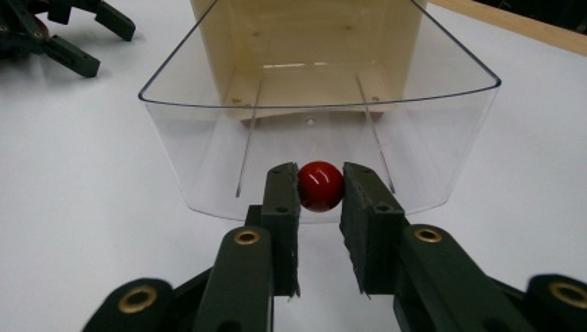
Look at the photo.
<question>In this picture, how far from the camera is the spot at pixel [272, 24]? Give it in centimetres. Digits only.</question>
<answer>27.1</answer>
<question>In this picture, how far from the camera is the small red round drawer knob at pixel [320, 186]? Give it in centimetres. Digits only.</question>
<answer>9.7</answer>
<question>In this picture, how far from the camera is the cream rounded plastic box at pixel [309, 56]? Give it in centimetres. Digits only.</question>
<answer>28.9</answer>
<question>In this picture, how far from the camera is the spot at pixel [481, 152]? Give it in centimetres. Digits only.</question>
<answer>20.4</answer>
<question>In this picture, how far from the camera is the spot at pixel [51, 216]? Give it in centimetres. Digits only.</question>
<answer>18.4</answer>
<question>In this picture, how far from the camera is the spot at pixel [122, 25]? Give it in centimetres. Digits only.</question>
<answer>33.3</answer>
